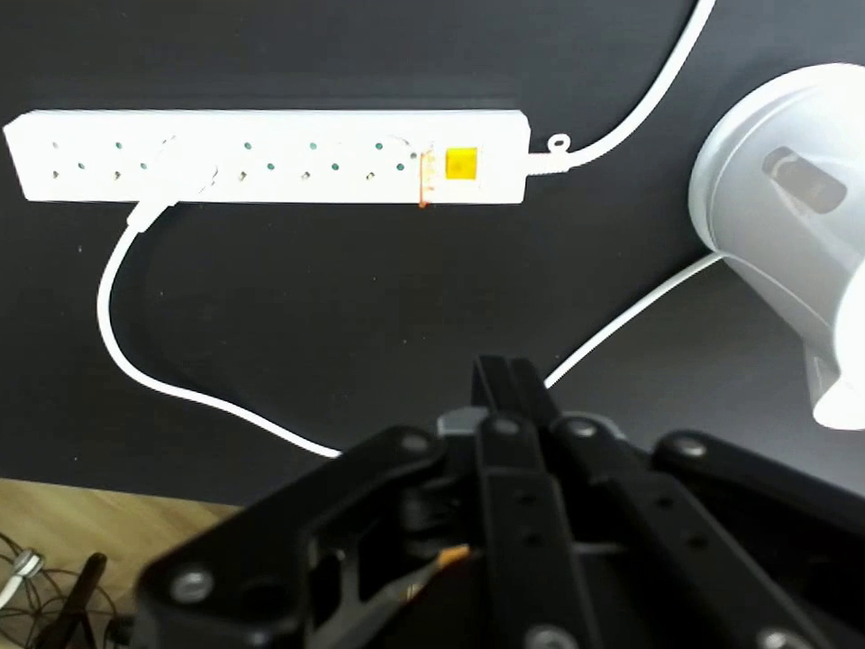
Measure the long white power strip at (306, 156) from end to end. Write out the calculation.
True size ≈ 32.5 cm
Edge pixels: (12, 156), (526, 156)
Size in pixels = 526 - 12 = 514 px
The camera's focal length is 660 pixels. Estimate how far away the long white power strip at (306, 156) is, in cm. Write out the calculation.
Depth = focal length * true size / size in pixels = 660 * 32.5 / 514 = 41.7 cm
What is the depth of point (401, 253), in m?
0.482
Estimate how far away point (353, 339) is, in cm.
52.3
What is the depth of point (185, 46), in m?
0.412
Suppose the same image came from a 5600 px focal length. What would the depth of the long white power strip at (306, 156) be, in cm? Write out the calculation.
Depth = focal length * true size / size in pixels = 5600 * 32.5 / 514 = 354.1 cm
